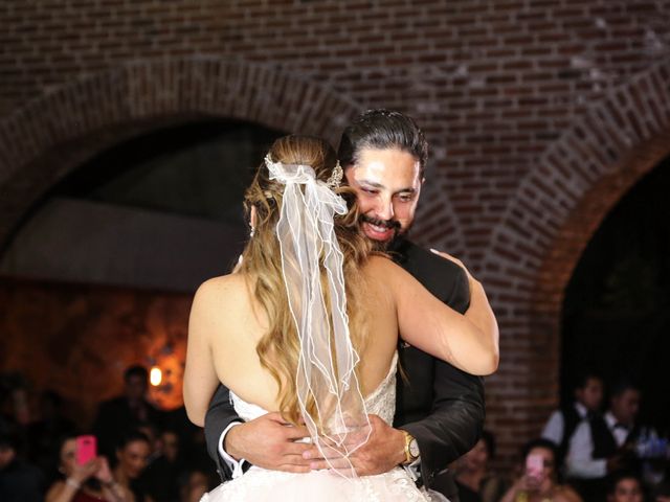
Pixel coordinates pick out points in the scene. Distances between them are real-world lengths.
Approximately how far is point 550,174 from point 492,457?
1.69 m

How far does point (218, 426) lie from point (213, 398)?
0.35 feet

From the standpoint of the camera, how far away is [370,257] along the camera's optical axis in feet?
9.73

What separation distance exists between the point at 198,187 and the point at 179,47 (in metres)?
2.46

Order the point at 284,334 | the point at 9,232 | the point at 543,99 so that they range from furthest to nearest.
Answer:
the point at 9,232 → the point at 543,99 → the point at 284,334

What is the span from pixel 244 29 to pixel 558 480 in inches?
135

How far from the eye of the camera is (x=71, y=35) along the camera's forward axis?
8633mm

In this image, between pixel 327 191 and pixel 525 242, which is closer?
pixel 327 191

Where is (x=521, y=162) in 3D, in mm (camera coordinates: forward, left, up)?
(7715, -1100, 521)

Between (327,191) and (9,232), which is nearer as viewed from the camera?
(327,191)

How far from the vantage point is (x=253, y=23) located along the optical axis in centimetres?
824

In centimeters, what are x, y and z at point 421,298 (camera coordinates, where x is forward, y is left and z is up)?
(295, -19, -11)

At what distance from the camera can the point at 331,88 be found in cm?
805

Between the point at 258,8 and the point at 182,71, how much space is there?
633 mm

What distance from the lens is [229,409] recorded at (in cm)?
305

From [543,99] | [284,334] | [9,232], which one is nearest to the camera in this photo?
[284,334]

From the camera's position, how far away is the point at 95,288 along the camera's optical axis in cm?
1049

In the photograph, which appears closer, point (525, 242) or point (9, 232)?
point (525, 242)

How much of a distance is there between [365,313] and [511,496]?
361 centimetres

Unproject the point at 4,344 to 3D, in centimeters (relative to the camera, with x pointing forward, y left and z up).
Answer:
(1012, 255, -72)

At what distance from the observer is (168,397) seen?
10.7 m

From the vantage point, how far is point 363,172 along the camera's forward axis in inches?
125

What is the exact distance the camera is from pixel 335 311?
2.81 meters
